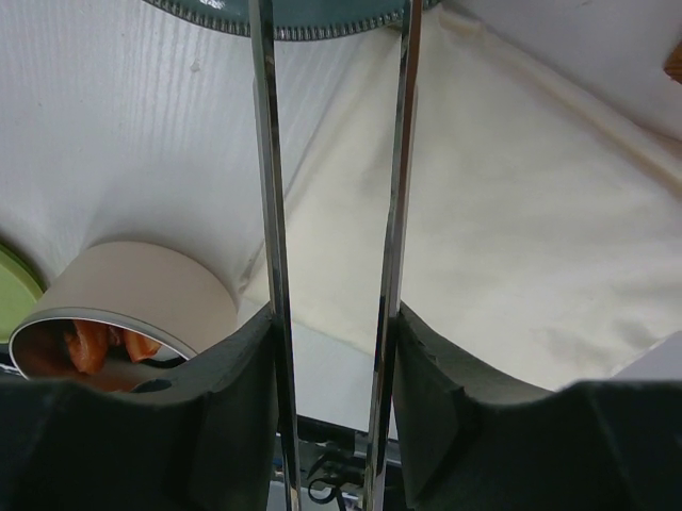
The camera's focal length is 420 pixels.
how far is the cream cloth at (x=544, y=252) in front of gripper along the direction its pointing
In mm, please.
About 55 millimetres along the axis.

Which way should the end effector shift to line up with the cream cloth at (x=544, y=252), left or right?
Going by the photo, right.

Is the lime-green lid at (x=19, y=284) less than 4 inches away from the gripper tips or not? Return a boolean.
false

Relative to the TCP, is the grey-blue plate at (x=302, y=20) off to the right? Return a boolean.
false

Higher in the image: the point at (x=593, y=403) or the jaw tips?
The jaw tips are higher in the image.

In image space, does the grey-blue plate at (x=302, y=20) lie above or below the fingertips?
In the picture, the grey-blue plate at (x=302, y=20) is above the fingertips.

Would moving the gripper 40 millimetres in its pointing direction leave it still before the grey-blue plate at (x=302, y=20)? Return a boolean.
true

